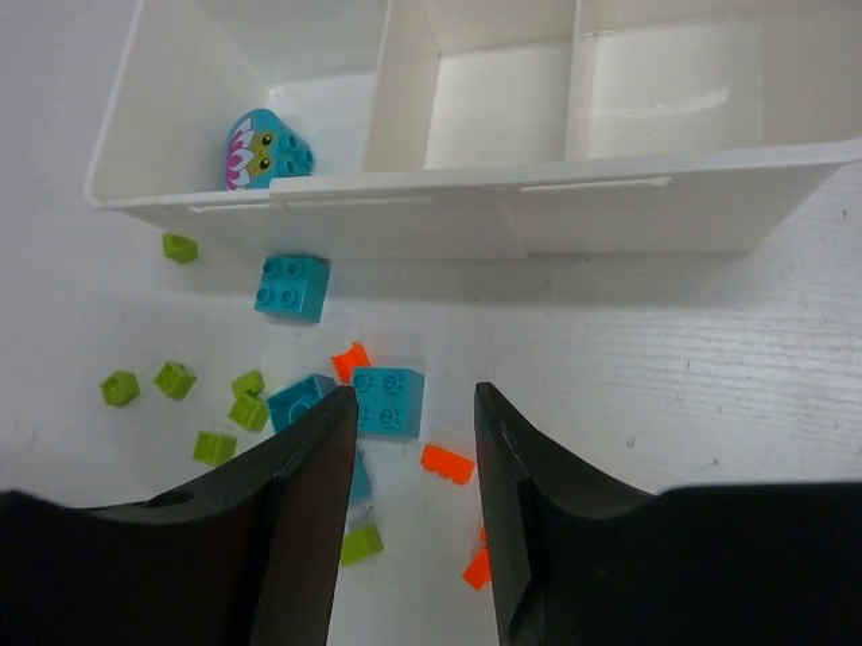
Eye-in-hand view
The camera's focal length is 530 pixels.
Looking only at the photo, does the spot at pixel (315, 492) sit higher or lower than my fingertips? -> The spot at pixel (315, 492) is lower in the photo.
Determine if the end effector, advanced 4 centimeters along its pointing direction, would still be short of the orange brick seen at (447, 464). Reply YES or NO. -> NO
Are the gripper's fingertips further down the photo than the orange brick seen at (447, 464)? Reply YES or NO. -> NO.
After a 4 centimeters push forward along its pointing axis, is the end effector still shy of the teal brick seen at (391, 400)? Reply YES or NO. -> YES
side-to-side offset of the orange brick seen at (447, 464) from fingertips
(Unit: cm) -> The lateral shift required before the jaws line up with the orange brick seen at (447, 464) is 1.2 centimeters to the right.
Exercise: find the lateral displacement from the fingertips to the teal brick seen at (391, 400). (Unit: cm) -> The arm's lateral step to align the jaws with the teal brick seen at (391, 400) is 1.4 centimeters to the left.
